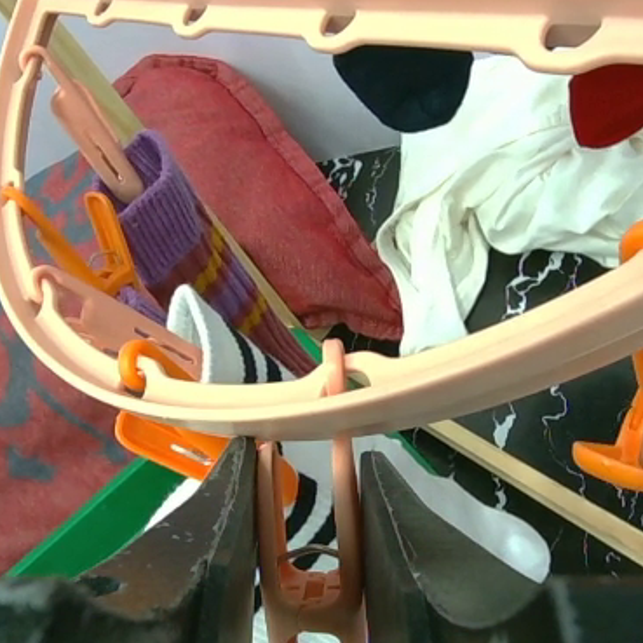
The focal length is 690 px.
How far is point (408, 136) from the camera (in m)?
0.673
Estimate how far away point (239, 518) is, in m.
0.104
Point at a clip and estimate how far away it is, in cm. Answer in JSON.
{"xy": [77, 110], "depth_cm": 26.9}
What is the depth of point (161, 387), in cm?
15.6
